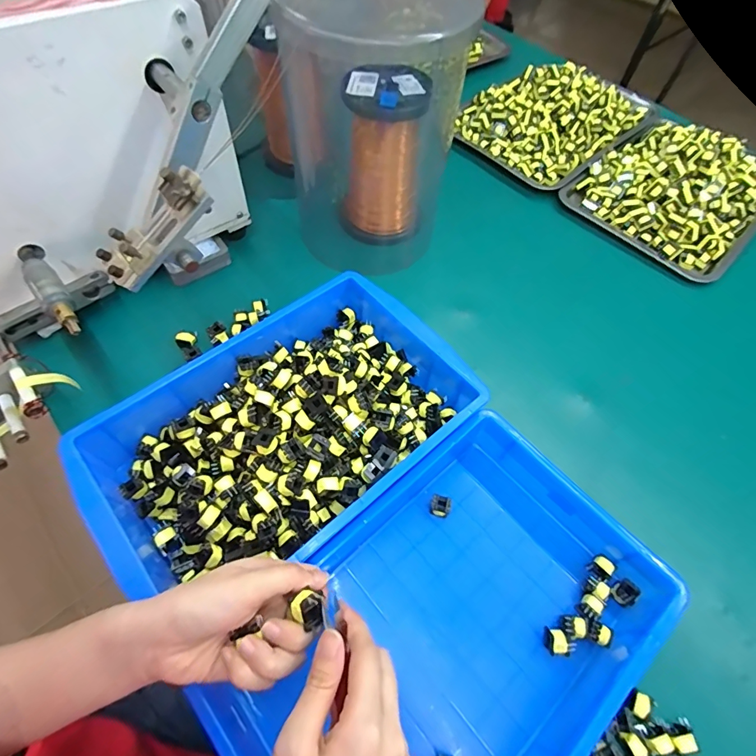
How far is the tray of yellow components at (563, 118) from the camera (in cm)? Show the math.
Edge pixels: (455, 136), (648, 105)
Real size: about 37.4 cm
Size in the image = sqrt((648 - 455)^2 + (136 - 105)^2) = 195 px
Focal length: about 430 px
Distance = focal length * real size / size in the image = 430 * 37.4 / 195 = 82.5 cm
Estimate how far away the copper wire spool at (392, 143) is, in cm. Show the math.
Edge pixels: (388, 65), (385, 242)
Real size: about 25.6 cm
Size in the image = sqrt((388 - 385)^2 + (242 - 65)^2) = 177 px
Distance = focal length * real size / size in the image = 430 * 25.6 / 177 = 62.2 cm
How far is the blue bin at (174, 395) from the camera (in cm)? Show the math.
Edge pixels: (102, 557), (456, 353)
Real size: about 42.4 cm
Size in the image = sqrt((456 - 102)^2 + (557 - 353)^2) = 409 px
Distance = focal length * real size / size in the image = 430 * 42.4 / 409 = 44.6 cm
